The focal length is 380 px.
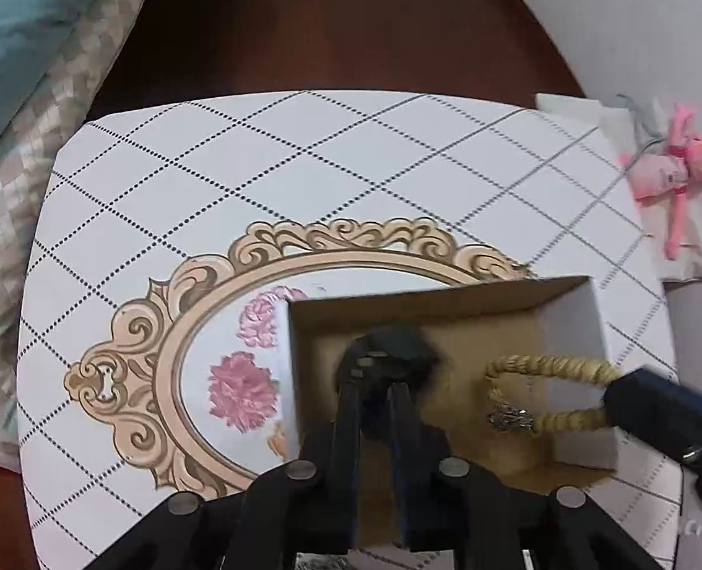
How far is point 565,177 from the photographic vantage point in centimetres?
30.1

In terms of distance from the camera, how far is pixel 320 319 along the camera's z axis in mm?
198

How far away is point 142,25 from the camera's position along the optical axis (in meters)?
0.911

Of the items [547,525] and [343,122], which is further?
[343,122]

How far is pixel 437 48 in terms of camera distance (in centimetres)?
97.1

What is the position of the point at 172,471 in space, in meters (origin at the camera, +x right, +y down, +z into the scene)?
(-0.116, 0.119, 0.205)

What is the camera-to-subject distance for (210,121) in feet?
0.926

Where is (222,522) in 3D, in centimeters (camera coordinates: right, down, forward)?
(-2.8, 5.0, 6.7)

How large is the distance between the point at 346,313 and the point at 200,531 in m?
0.145

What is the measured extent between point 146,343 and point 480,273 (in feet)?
0.783

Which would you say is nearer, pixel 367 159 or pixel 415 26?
pixel 367 159

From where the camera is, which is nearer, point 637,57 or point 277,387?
point 277,387

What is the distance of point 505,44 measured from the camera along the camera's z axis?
1.027 metres

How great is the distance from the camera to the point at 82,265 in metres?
0.237

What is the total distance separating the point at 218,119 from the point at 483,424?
309mm

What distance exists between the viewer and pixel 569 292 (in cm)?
21.3

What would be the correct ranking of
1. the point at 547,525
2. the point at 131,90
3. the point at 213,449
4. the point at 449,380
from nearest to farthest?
the point at 547,525
the point at 213,449
the point at 449,380
the point at 131,90

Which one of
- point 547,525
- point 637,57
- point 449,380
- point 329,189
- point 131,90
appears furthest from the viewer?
point 131,90

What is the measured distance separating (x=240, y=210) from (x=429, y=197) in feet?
0.458

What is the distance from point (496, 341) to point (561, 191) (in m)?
0.159

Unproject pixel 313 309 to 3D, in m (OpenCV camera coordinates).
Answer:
(-0.018, 0.012, 0.183)

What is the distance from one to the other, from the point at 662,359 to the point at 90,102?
67.7 cm

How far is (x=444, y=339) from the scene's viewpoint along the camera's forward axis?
0.244 m
